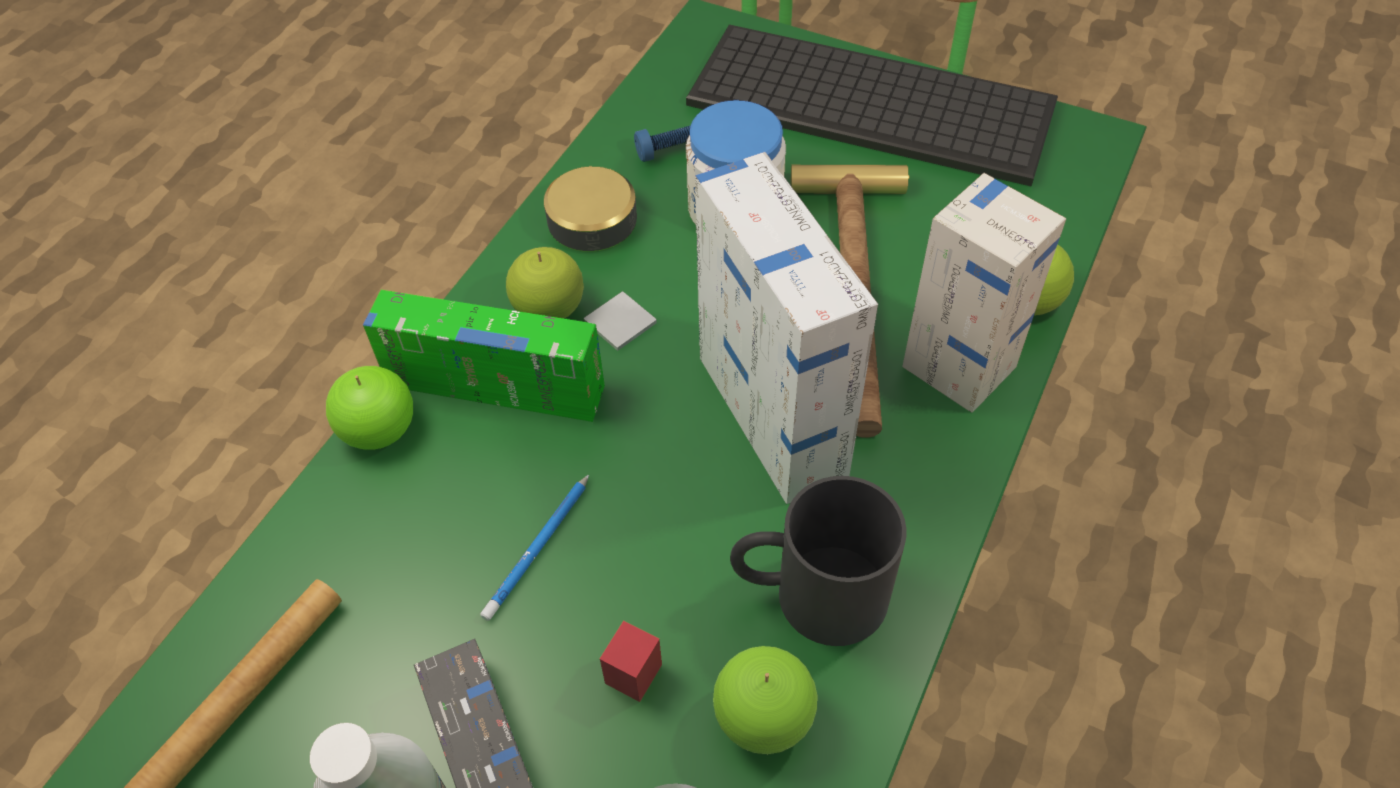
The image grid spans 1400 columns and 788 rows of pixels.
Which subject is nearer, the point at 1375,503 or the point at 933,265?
the point at 933,265

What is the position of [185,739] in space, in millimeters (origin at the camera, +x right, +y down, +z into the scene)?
(-346, 233, 769)

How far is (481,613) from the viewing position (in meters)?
0.840

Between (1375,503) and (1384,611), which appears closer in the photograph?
(1384,611)

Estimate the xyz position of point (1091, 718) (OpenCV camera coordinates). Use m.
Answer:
(0.558, 0.463, 1.628)

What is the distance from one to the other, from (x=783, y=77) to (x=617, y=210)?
26.6cm

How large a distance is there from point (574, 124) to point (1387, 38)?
180.6cm

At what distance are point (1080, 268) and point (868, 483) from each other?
1.260 ft

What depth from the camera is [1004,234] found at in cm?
82.3

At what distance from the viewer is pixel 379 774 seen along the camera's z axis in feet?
1.931

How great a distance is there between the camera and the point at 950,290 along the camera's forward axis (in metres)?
0.871

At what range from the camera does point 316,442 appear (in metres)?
1.933

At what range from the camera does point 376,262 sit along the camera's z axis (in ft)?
7.145

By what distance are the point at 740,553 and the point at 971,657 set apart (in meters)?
1.005

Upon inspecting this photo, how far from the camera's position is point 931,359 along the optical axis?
94.2cm

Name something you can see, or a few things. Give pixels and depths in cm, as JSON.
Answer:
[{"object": "block", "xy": [631, 661], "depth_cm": 77.7}, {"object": "box", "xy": [980, 289], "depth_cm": 84.6}]

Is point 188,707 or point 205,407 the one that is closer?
point 188,707

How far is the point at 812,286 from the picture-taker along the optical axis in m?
0.750
